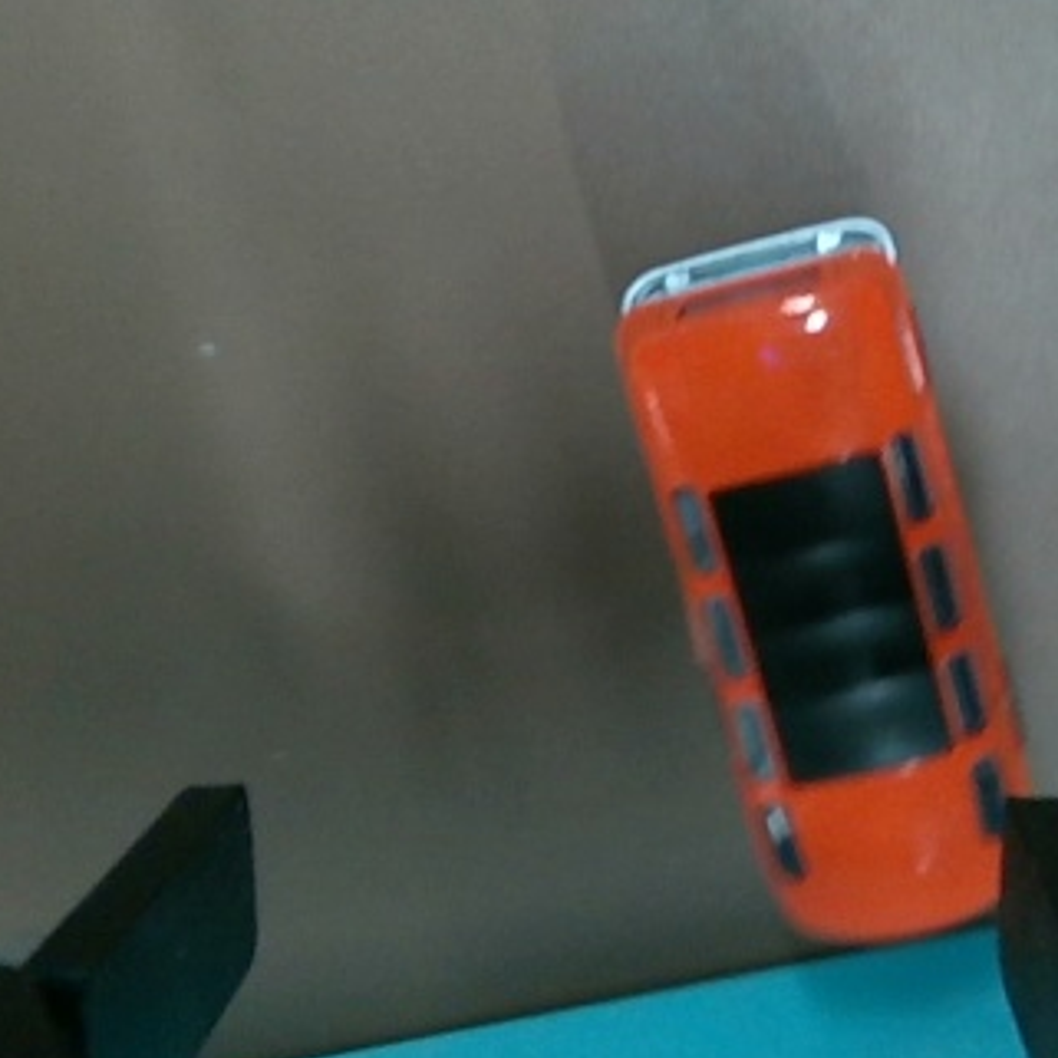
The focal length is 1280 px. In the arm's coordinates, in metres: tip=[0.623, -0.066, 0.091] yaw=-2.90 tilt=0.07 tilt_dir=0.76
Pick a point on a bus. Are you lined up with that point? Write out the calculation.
Bus: pixel (815, 601)
Spot straight below the gripper: (694, 587)
Error right in the image: about 0.023 m
Error up in the image: about 0.017 m
Image right, in the arm's axes = (cos(yaw), sin(yaw)) = (cos(-2.90), sin(-2.90)) = (-0.971, -0.239)
Image up, in the arm's axes = (-sin(yaw), cos(yaw)) = (0.239, -0.971)
Move = error right * image right + error up * image up = 0.023 * (-0.971, -0.239) + 0.017 * (0.239, -0.971) = (-0.018, -0.022) m
New position = tip + move = (0.623, -0.066) + (-0.018, -0.022) = (0.605, -0.088) m
Distance to move = sqrt((-0.018)^2 + (-0.022)^2) = 0.028 m
Lined up (within 0.02 m)? 0.028 >= 0.02, so no
